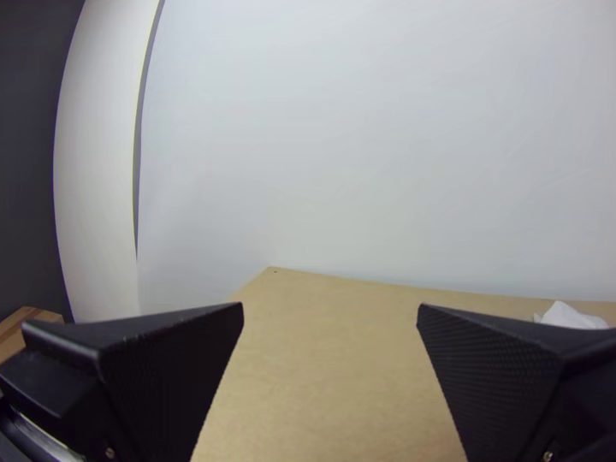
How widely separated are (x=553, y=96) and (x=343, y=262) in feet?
1.909

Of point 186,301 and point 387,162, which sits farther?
point 186,301

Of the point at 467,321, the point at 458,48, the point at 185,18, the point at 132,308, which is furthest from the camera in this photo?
the point at 132,308

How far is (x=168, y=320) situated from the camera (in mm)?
67

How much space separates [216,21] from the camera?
1.783 ft

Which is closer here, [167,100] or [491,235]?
[491,235]

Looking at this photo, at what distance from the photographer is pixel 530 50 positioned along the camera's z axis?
1.301 feet

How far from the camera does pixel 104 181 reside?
2.324ft

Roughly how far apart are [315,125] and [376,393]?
0.464 m

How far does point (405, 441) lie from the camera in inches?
7.49

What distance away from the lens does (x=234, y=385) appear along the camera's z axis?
25.9cm

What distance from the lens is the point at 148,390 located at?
0.166 ft

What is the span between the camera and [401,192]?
526 mm

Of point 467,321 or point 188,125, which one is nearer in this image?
point 467,321

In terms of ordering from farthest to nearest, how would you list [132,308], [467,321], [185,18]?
[132,308] → [185,18] → [467,321]

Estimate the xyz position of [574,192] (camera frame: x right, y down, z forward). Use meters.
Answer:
(0.558, -0.084, 0.430)

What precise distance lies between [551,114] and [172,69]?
86.2 cm

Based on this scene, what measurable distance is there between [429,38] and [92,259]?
1107 mm

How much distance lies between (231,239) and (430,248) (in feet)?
1.342

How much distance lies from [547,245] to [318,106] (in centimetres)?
55.3

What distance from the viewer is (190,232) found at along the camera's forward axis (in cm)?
65.0

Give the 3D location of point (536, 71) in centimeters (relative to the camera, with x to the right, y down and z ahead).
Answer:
(46.3, -33.7, 40.5)

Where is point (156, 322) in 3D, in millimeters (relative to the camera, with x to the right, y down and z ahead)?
(-37, 22, 64)
